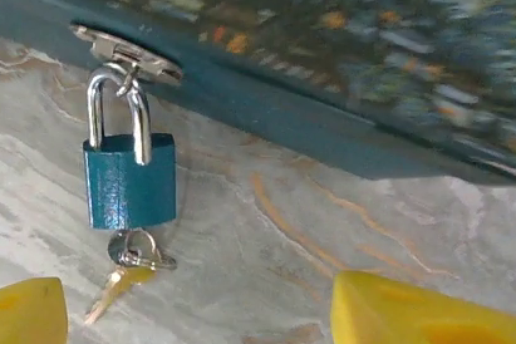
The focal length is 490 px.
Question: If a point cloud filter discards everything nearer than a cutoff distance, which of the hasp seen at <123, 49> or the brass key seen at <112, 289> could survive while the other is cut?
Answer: the brass key

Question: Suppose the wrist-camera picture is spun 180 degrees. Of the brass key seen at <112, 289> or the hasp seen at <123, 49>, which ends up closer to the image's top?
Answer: the brass key

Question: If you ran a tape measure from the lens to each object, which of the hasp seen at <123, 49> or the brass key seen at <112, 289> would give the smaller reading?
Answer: the hasp

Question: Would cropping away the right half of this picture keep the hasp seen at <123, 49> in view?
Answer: yes

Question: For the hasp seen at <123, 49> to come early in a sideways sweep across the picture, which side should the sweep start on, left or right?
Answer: left

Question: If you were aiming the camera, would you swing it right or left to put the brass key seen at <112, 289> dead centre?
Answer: left

